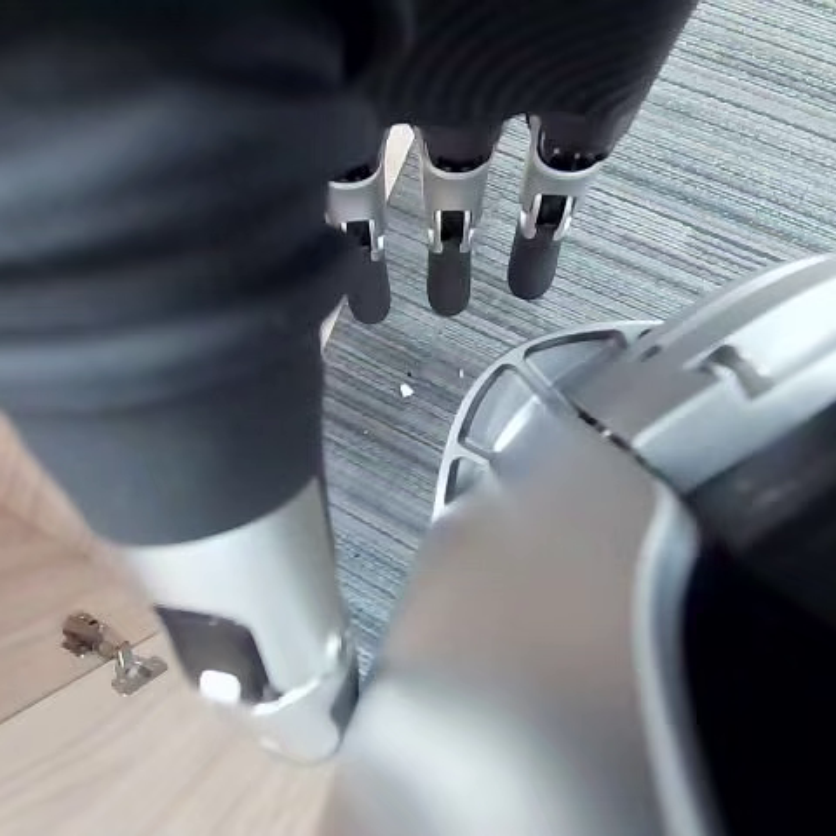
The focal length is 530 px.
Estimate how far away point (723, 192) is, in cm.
50.9
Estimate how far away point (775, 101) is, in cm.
49.4
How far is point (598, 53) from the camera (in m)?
0.060
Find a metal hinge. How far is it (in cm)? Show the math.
Location: (87, 634)
Endpoints: (63, 627), (148, 681)
Size in pixels = sqrt((148 - 63)^2 + (681 - 627)^2) = 101 px
Physical size: about 9.6 cm
Depth = focal length * physical size / size in pixels = 530 * 9.6 / 101 = 50.4 cm
